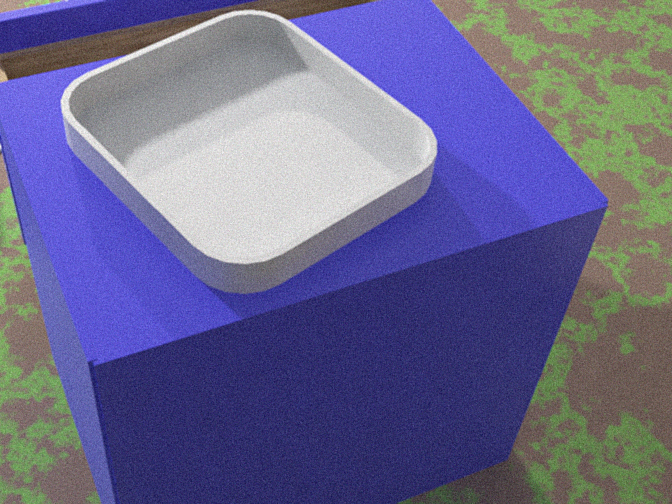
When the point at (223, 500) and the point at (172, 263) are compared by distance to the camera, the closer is the point at (172, 263).
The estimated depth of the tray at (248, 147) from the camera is 66.7 centimeters.
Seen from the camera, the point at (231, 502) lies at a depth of 72.9 centimeters.
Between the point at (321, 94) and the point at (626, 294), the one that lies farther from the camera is the point at (626, 294).
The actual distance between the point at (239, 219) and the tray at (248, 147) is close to 6.8 centimeters.
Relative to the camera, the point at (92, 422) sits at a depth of 65.0 centimeters.
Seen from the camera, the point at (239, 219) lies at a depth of 62.1 centimeters.
